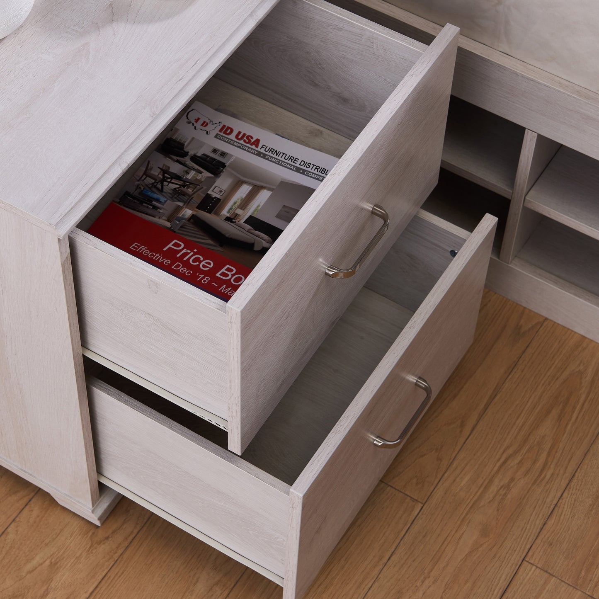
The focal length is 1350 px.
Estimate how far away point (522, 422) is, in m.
1.802
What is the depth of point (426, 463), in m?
1.763
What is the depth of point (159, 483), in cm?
154.8
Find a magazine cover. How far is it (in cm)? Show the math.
Position in the image: (212, 199)
Edges: (112, 243), (331, 156)
Size in the image = √((331 - 112)² + (243 - 156)²) = 236 px
Actual size ≈ 26.8 cm
Depth = focal length × actual size / size in the image = 1350 × 26.8 / 236 = 153.3 cm
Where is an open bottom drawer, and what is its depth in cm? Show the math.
Position in the image: (309, 416)
Edges: (172, 515), (492, 236)
Size in the image = √((492 - 172)² + (515 - 236)²) = 425 px
Actual size ≈ 48.9 cm
Depth = focal length × actual size / size in the image = 1350 × 48.9 / 425 = 155.3 cm
